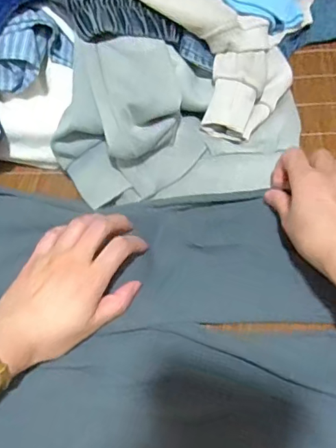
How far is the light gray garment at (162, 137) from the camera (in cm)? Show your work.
Opposite edges: (56, 128), (301, 128)
Actual size ~ 24.2 cm
Size in pixels = 301 - 56 = 245 px
Focal length ~ 480 px
Distance from the camera = focal length * actual size / size in pixels = 480 * 24.2 / 245 = 47.4 cm
